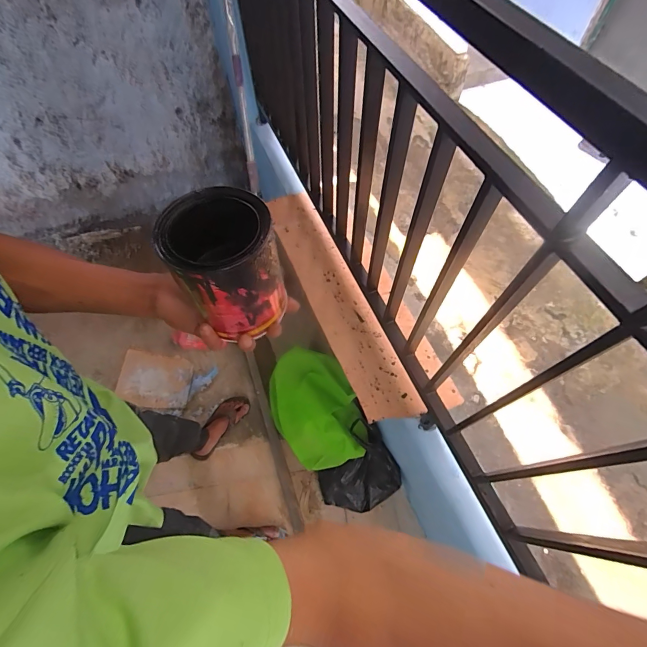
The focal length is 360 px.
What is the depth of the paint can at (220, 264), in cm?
35.8
